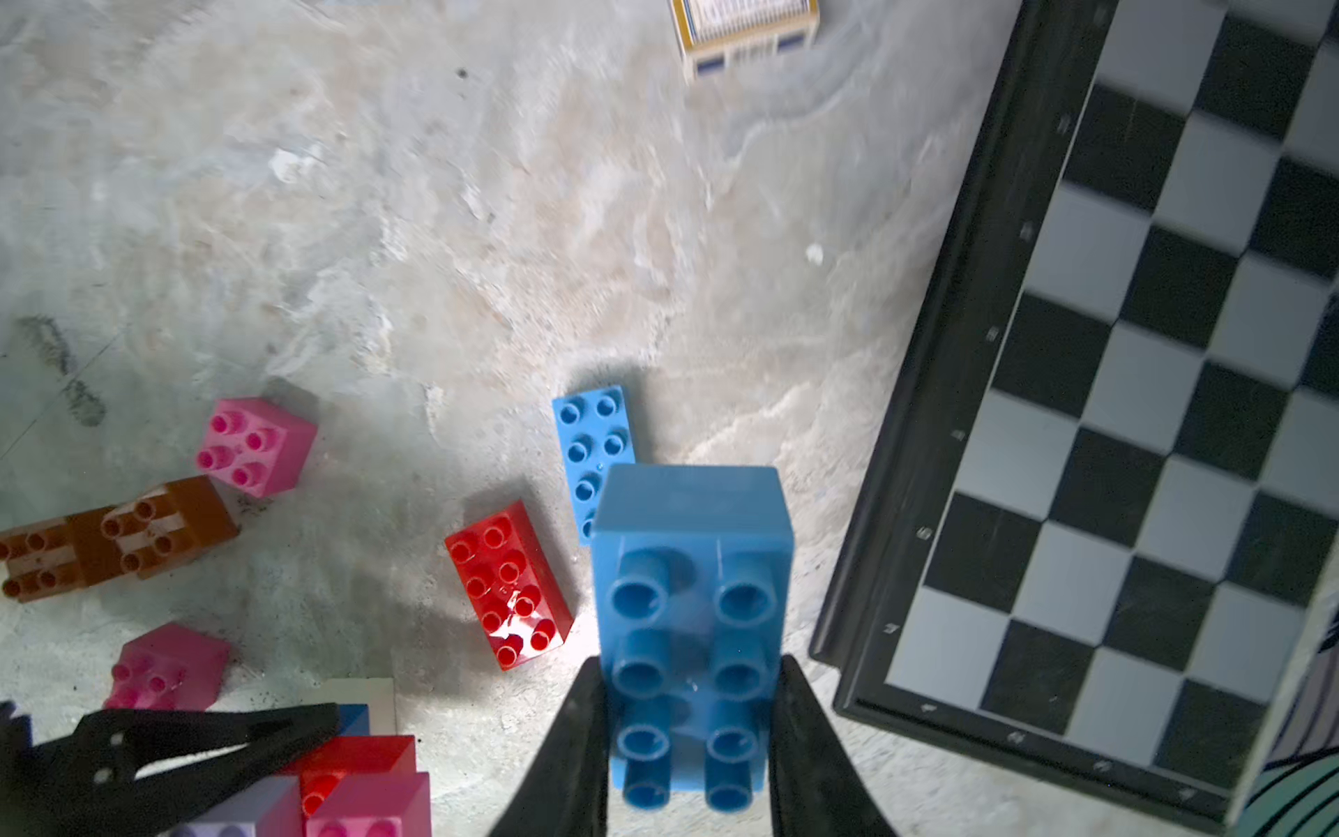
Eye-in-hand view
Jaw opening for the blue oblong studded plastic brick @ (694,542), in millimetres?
31 millimetres
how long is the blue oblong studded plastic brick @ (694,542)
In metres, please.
0.061 metres
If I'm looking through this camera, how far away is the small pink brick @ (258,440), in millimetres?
203 millimetres
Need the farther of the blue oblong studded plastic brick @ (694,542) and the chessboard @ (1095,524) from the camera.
the chessboard
